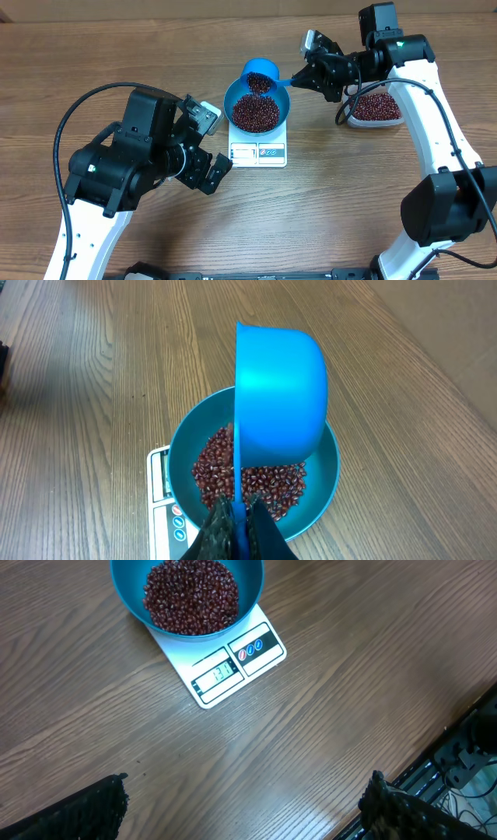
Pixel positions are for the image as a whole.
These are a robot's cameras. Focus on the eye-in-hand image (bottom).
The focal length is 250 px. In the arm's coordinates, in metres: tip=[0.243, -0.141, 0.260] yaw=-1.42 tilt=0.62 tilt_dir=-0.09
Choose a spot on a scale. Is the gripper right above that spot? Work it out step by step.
Scale: pixel (233, 669)
Where the gripper would land: (215, 751)
Offset right in the image: about 0.021 m
Offset up in the image: about 0.115 m
Image right, in the arm's axes = (cos(yaw), sin(yaw)) = (cos(-1.42), sin(-1.42)) = (0.150, -0.989)
Image up, in the arm's axes = (-sin(yaw), cos(yaw)) = (0.989, 0.150)
Move = offset right * image right + offset up * image up = 0.021 * (0.150, -0.989) + 0.115 * (0.989, 0.150) = (0.117, -0.004) m
New position = tip + move = (0.243, -0.141) + (0.117, -0.004) = (0.360, -0.145) m
Length of the move = sqrt(0.117^2 + (-0.004)^2) = 0.117 m
Lined up (within 0.02 m)? 0.117 >= 0.02, so no
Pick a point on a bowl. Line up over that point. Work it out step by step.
Bowl: pixel (128, 602)
Where the gripper would land: (215, 751)
Offset right in the image: about -0.103 m
Offset up in the image: about 0.162 m
Image right, in the arm's axes = (cos(yaw), sin(yaw)) = (cos(-1.42), sin(-1.42)) = (0.150, -0.989)
Image up, in the arm's axes = (-sin(yaw), cos(yaw)) = (0.989, 0.150)
Move = offset right * image right + offset up * image up = -0.103 * (0.150, -0.989) + 0.162 * (0.989, 0.150) = (0.145, 0.126) m
New position = tip + move = (0.243, -0.141) + (0.145, 0.126) = (0.388, -0.015) m
Length of the move = sqrt(0.145^2 + 0.126^2) = 0.192 m
Lined up before moving (within 0.02 m)? 0.192 >= 0.02, so no
